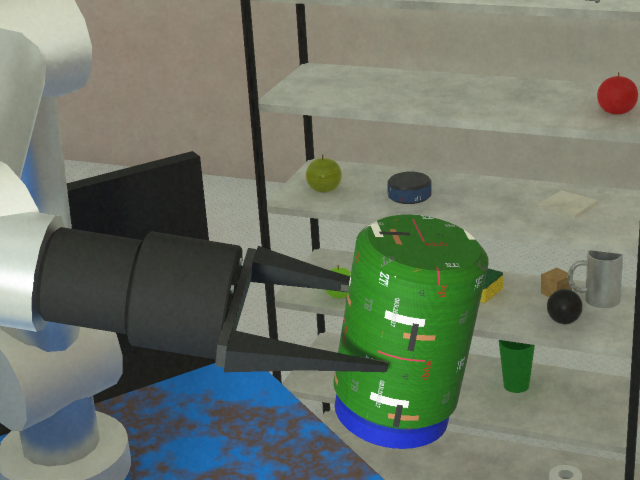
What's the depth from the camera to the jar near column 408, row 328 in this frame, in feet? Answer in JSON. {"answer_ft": 2.4}
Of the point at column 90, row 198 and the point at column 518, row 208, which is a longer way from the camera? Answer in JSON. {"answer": "point at column 518, row 208"}
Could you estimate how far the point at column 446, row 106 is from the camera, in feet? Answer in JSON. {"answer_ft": 7.5}
